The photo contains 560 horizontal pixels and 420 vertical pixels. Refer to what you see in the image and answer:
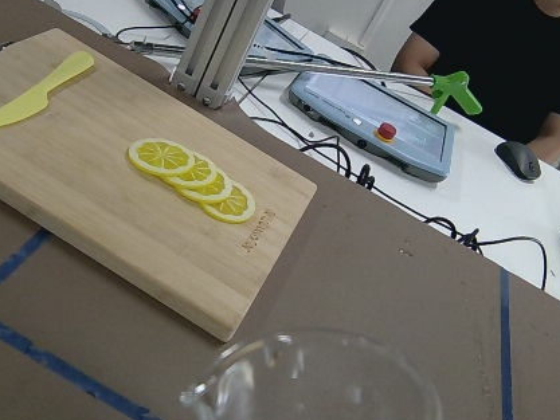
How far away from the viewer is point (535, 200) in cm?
117.3

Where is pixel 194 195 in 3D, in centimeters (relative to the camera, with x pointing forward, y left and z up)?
(53.5, 7.4, 1.3)

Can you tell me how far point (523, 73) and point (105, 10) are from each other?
41.96 inches

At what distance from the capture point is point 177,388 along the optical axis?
1.371ft

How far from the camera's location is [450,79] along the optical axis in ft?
3.868

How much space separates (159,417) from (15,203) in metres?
0.195

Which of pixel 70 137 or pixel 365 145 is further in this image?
pixel 365 145

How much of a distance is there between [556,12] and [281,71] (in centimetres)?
83.7

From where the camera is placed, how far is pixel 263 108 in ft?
3.229

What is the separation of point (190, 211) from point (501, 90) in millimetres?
1288

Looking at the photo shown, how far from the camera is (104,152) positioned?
0.535 metres

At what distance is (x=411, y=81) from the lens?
1144 millimetres

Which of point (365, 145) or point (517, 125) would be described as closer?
point (365, 145)

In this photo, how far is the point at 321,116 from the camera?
1.013m

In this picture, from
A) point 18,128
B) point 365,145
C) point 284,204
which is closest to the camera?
point 18,128

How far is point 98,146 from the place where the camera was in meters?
0.536

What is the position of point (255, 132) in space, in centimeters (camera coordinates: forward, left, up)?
(69.4, 2.7, 8.8)

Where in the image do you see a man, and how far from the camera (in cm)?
(545,61), 155.0 cm
